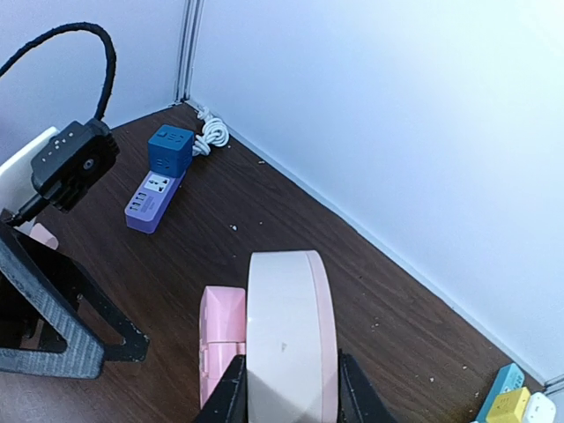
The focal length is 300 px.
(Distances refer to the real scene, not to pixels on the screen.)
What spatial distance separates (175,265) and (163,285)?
0.04m

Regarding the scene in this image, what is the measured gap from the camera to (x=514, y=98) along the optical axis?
320 millimetres

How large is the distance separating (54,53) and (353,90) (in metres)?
0.55

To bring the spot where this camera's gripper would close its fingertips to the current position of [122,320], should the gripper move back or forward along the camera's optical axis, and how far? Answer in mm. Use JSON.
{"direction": "forward", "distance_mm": 54}

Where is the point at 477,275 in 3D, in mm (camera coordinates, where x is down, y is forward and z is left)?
(124, 475, -359)

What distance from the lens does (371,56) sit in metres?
0.42

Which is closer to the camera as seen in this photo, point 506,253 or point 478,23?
point 478,23

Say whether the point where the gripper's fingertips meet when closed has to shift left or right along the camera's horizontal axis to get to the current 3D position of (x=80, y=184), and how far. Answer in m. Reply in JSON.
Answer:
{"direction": "left", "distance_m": 0.121}

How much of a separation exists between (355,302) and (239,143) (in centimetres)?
40.6

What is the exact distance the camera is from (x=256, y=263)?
10.8cm

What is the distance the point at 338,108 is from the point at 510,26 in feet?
1.06

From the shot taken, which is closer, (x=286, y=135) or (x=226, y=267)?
(x=226, y=267)

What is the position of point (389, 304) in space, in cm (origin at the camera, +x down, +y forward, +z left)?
(16.0, 46.8, -17.3)

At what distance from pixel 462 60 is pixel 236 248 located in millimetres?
447

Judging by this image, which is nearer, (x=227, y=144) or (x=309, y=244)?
(x=309, y=244)

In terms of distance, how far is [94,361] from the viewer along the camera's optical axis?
85 millimetres

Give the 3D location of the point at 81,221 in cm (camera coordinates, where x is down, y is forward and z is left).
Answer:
(1.9, 39.9, 32.6)

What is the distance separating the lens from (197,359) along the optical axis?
0.33m

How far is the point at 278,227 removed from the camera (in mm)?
512

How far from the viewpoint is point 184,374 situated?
1.026 feet

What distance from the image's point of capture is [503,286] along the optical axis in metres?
0.45

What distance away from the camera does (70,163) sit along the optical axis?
0.419 ft

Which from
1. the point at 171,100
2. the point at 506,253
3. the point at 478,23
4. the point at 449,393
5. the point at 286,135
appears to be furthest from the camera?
the point at 171,100

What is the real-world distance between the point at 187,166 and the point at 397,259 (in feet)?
1.42

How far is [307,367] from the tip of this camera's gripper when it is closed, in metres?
0.01

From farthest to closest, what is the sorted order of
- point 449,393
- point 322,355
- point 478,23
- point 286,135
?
point 286,135 → point 449,393 → point 478,23 → point 322,355

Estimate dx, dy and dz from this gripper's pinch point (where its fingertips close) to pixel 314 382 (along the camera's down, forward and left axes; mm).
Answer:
(-3, -13, -7)
